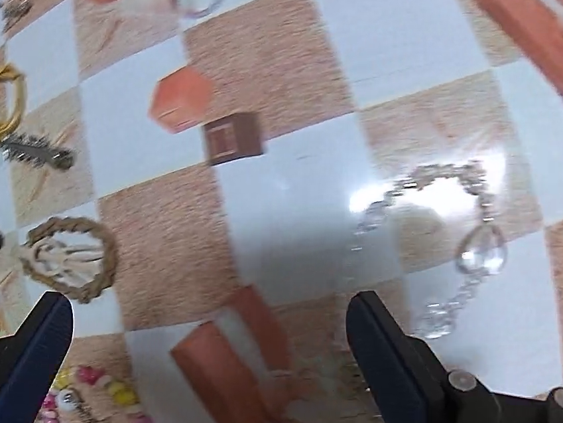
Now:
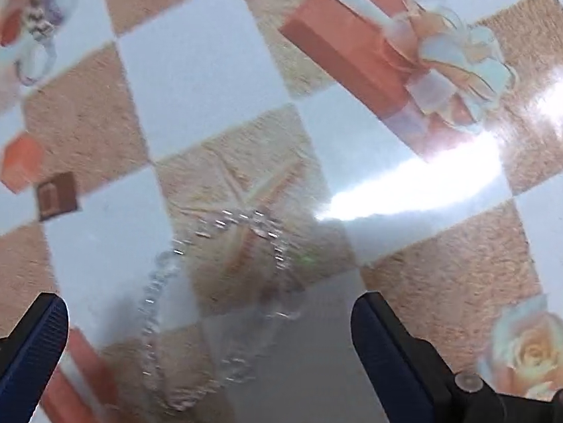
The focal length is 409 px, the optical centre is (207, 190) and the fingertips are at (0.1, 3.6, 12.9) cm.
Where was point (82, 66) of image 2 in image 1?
[264, 4]
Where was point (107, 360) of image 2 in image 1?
[283, 321]
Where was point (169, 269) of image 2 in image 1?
[371, 220]
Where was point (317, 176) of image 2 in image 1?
[514, 140]
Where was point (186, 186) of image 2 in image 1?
[393, 137]
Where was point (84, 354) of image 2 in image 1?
[257, 314]
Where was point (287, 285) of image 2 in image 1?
[488, 240]
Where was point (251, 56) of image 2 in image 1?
[450, 20]
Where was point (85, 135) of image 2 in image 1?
[271, 75]
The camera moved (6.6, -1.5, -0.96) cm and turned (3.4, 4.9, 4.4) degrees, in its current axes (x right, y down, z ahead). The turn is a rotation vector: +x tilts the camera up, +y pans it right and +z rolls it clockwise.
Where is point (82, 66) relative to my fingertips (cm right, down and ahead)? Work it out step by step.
In image 1: (264, 4)
Lens distortion: too large to triangulate
Depth by eye: about 18.9 cm
Right of the camera: about -6.2 cm
Down from the camera: about -6.1 cm
From the fingertips = (right, down, depth) - fingertips = (-6.2, -6.1, 18.9) - (0.1, 3.6, 12.9) = (-6.3, -9.7, 6.0) cm
Between the fingers? no
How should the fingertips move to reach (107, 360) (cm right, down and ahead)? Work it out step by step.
In image 1: (283, 321)
Lens distortion: too large to triangulate
Depth by eye: about 16.4 cm
Right of the camera: about -4.4 cm
Down from the camera: about 7.4 cm
From the fingertips = (right, down, depth) - fingertips = (-4.4, 7.4, 16.4) - (0.1, 3.6, 12.9) = (-4.5, 3.8, 3.5) cm
Between the fingers? no
